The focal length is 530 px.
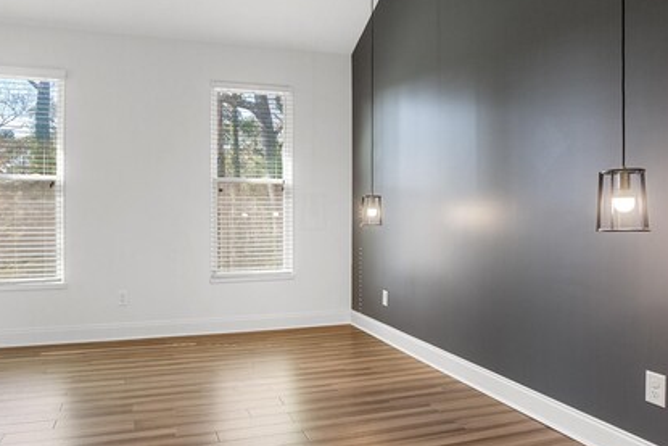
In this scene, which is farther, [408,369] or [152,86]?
[152,86]

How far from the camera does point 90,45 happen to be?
459 cm

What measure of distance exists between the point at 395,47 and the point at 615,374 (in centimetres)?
307

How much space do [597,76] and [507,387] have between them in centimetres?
177

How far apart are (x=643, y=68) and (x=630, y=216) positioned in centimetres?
64

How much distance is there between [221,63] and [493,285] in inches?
129

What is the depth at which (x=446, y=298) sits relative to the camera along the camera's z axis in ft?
12.4

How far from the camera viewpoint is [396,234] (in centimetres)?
452

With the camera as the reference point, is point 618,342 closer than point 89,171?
Yes

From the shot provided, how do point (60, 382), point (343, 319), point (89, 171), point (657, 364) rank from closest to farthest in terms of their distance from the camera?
point (657, 364)
point (60, 382)
point (89, 171)
point (343, 319)

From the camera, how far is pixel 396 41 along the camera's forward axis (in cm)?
446

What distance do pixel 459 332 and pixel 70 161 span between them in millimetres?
3522

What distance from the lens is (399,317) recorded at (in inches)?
176

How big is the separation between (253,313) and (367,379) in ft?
5.91

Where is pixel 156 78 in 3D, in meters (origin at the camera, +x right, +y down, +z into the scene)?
(-1.64, -1.34, 4.78)

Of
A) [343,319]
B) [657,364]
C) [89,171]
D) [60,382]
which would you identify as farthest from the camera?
[343,319]

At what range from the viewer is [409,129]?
4262mm

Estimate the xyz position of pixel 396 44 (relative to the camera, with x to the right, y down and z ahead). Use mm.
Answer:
(525, -1508, 4457)

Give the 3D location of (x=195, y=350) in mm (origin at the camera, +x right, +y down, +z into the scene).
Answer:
(-1156, 1057, 4359)

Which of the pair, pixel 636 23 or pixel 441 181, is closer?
pixel 636 23

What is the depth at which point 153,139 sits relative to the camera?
476 centimetres

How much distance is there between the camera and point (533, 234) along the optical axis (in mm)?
2948

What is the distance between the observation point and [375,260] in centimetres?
493
